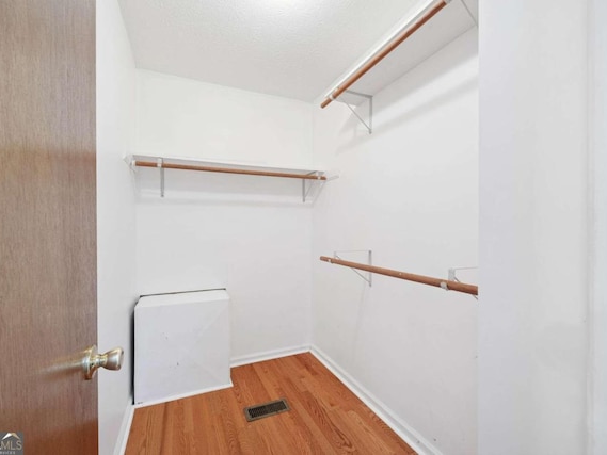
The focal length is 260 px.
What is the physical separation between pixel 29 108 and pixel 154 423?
6.52 feet

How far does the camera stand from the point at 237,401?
188cm

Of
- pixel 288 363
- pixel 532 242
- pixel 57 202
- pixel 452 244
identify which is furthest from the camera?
pixel 288 363

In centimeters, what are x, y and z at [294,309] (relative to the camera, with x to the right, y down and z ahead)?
(-9, 81, 261)

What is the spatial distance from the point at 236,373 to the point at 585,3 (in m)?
2.61

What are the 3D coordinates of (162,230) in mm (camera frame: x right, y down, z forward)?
(-1150, 27, 2119)

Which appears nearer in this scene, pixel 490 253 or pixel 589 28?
pixel 589 28

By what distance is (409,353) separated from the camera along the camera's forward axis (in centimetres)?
160

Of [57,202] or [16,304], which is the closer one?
[16,304]

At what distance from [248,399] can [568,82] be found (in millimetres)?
2242

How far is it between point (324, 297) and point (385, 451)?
117 centimetres

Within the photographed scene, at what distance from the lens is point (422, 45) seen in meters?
1.37

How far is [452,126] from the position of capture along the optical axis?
135 centimetres

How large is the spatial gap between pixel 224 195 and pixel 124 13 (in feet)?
4.29

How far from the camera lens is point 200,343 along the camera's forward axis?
200 centimetres

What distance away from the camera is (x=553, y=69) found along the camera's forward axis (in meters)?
0.53

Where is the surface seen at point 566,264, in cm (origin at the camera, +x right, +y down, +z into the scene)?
(49, 7, 51)

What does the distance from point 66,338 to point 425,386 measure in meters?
1.65

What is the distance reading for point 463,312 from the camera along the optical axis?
131cm

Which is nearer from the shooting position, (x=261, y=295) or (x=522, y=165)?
(x=522, y=165)

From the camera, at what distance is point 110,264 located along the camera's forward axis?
4.13ft

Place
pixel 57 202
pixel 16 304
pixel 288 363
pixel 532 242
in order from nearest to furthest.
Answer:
pixel 16 304
pixel 57 202
pixel 532 242
pixel 288 363

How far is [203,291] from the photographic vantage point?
2.24 meters
